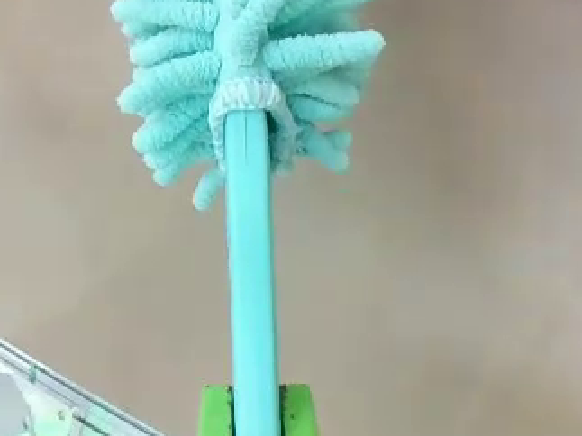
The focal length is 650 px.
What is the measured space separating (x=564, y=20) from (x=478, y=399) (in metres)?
0.26

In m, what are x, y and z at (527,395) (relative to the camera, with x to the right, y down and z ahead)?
(0.157, 0.114, 0.398)

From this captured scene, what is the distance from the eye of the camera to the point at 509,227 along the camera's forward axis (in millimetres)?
412

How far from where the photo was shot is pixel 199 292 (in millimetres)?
492

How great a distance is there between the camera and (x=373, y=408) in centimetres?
43.6

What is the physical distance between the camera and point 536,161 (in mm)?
408

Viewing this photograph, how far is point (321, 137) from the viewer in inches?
6.39

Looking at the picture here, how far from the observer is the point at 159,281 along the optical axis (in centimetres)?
50.7

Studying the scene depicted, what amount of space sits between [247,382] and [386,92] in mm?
354

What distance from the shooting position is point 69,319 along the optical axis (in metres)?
0.54

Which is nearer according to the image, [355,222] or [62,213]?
[355,222]

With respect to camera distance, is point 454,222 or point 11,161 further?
point 11,161

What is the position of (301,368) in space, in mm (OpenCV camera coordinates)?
(9, 107, 458)

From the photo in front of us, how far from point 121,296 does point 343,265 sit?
0.625 ft

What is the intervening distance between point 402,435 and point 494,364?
80 millimetres

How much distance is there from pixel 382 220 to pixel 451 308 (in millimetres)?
76

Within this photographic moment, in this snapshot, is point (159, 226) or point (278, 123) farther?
point (159, 226)

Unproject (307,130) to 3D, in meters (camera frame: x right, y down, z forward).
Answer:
(0.004, -0.021, 0.159)

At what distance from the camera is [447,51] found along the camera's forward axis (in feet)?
1.43

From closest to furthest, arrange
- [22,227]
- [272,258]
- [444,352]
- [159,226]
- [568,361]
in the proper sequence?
[272,258], [568,361], [444,352], [159,226], [22,227]

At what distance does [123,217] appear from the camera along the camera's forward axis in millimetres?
524

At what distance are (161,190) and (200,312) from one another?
103 mm

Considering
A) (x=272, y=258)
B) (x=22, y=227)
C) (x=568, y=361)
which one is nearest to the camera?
(x=272, y=258)
